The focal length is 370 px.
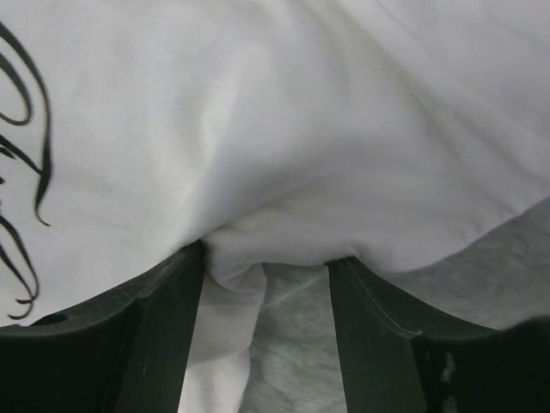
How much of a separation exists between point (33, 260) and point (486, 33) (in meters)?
0.193

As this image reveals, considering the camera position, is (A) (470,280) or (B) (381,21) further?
(A) (470,280)

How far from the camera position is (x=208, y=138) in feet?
0.436

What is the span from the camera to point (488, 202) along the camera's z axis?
13.6 centimetres

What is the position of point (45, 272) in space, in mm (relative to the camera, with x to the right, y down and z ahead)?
(-101, 29, 165)

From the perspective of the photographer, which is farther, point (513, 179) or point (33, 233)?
point (33, 233)

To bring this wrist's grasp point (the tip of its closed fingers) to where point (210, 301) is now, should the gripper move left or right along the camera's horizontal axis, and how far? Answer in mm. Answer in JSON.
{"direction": "left", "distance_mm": 24}

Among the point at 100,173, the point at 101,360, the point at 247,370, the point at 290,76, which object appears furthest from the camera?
the point at 247,370

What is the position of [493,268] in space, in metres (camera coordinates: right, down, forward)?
(0.089, 0.025, 0.149)

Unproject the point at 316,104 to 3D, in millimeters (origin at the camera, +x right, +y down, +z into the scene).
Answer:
(14, -34, 123)

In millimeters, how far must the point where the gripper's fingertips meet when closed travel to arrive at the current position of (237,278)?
19

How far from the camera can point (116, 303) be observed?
8.6 cm

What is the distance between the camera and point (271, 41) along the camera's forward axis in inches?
4.61

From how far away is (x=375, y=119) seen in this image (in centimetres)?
12.4

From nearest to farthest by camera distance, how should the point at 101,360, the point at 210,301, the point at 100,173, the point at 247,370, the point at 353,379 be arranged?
the point at 101,360 → the point at 353,379 → the point at 100,173 → the point at 210,301 → the point at 247,370

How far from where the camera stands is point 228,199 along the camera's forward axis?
0.451ft

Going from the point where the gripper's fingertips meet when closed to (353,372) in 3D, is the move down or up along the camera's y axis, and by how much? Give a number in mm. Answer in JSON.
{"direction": "down", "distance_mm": 26}

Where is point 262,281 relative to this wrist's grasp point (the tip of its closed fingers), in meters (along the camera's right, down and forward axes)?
(-0.002, 0.014, 0.010)

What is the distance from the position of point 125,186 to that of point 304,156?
6.9 cm

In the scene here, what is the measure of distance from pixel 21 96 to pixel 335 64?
0.110m

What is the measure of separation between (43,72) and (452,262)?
0.167 m

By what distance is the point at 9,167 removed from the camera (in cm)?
14.3

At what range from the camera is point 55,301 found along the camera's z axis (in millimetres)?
172

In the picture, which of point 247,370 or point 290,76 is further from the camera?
point 247,370

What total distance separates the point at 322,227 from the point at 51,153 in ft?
0.347

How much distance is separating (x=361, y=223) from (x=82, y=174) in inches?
4.24

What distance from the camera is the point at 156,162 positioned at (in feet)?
0.451
